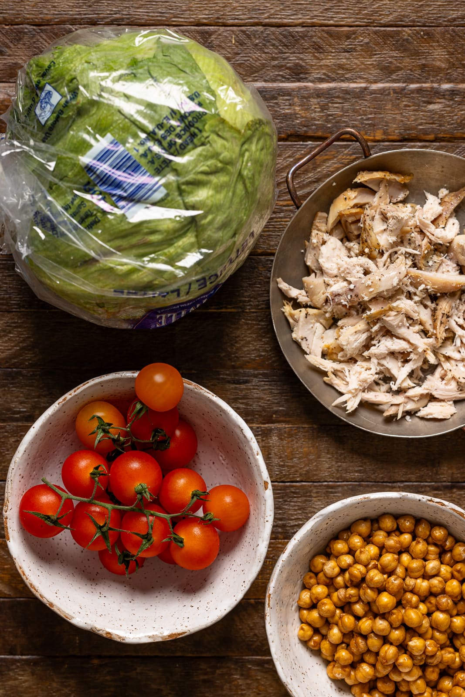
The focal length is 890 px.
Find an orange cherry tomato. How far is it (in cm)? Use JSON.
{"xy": [91, 424], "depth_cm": 49.5}
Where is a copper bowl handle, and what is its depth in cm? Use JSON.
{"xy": [318, 152], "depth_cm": 50.6}
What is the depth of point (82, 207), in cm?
43.4
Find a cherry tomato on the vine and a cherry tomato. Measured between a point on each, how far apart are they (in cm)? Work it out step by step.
Cherry tomato on the vine: at (134, 475), depth ≈ 47.8 cm
Cherry tomato: at (46, 507), depth ≈ 47.9 cm
Difference in the image plane ≈ 5.1 cm
Depth difference = 47.9 - 47.8 = 0.1 cm
Straight-line distance = sqrt(difference in the image plane^2 + depth difference^2) = sqrt(5.1^2 + 0.1^2) = 5.1 cm
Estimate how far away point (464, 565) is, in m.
0.508
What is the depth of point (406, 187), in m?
0.538
